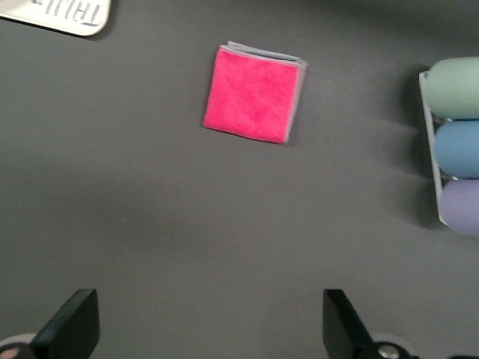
Q1. How far does the camera sit from the pink cloth?
A1. 53.0 cm

Q2. Can I get the width of the pink cloth?
A2. 12.0 cm

